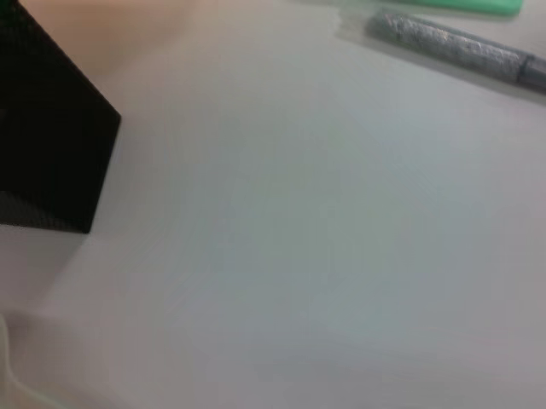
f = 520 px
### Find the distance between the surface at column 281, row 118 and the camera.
27.9 cm

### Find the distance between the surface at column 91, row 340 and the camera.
25.6 cm

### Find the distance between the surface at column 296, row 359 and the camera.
23.7 cm

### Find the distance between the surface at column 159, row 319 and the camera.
25.4 cm

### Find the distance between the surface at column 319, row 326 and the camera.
23.9 cm

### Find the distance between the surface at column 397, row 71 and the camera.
27.6 cm

